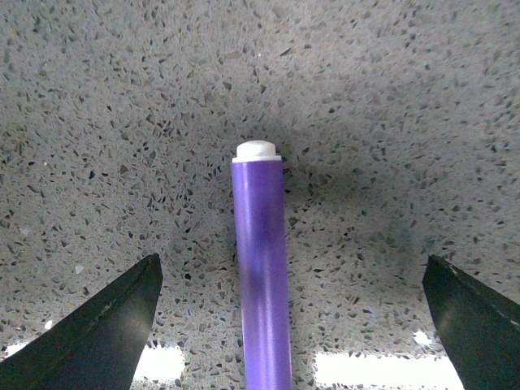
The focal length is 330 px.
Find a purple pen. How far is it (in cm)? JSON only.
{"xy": [257, 168], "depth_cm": 9.4}
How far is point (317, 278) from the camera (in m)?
0.11
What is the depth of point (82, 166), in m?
0.11
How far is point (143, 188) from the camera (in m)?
0.11
